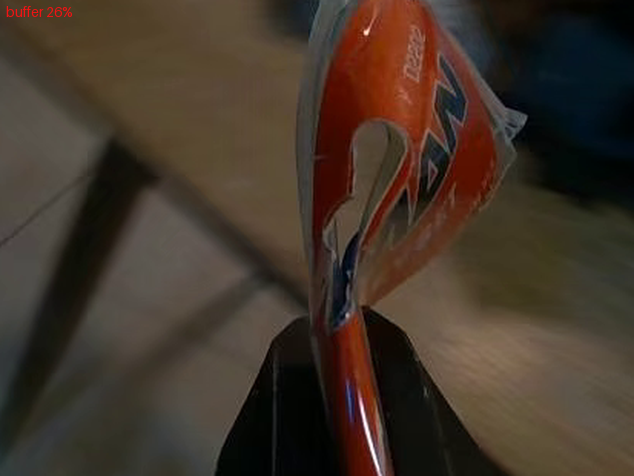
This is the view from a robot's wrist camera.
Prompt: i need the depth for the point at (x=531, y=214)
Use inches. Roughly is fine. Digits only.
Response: 11

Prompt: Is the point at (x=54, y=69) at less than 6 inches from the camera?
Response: No

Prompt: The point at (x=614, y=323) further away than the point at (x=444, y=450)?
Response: Yes

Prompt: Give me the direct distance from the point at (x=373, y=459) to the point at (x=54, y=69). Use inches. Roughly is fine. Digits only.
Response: 10

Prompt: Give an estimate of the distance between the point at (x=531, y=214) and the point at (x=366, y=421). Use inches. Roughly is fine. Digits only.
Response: 9

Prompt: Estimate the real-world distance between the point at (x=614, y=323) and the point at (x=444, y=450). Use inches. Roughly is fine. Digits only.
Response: 8

